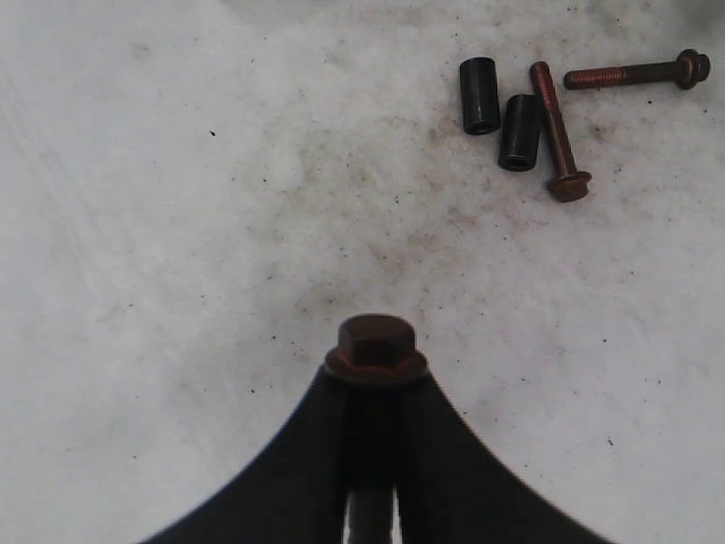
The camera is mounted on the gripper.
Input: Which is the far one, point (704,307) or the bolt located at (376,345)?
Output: point (704,307)
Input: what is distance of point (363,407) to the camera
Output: around 10.4 cm
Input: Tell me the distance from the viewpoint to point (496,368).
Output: around 25.8 cm
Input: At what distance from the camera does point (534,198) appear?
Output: around 27.9 cm
